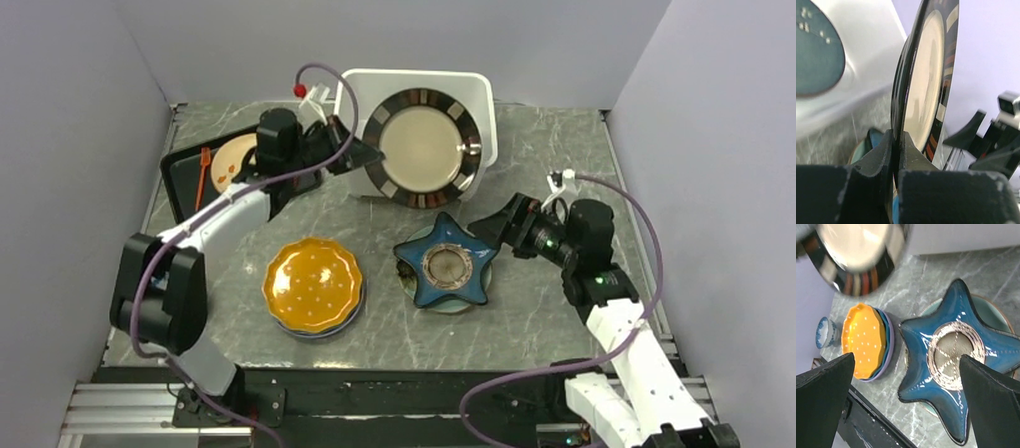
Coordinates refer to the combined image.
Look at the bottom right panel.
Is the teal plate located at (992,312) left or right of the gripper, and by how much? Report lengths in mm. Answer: 114 mm to the right
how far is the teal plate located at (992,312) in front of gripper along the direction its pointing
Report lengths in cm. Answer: Approx. 10.1 cm
